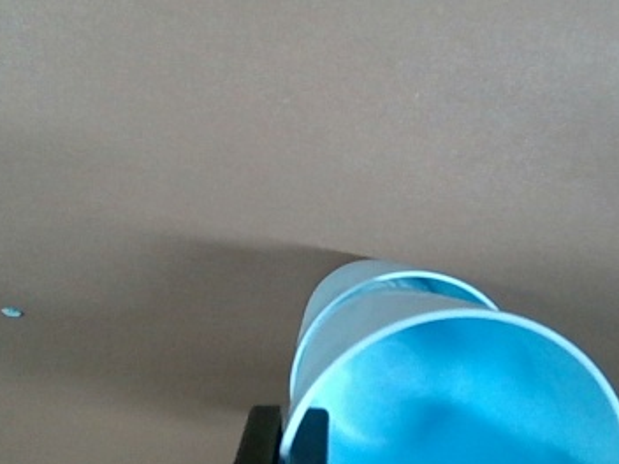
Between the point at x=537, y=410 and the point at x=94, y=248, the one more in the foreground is the point at x=537, y=410.
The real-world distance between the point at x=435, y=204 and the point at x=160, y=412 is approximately 14.8 centimetres.
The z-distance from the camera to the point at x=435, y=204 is 29.5 centimetres.
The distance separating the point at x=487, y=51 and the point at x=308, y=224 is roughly 10.6 centimetres.
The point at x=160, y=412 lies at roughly 29.7 centimetres from the camera.
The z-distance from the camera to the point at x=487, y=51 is 28.7 centimetres.
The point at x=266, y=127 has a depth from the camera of 28.3 centimetres.
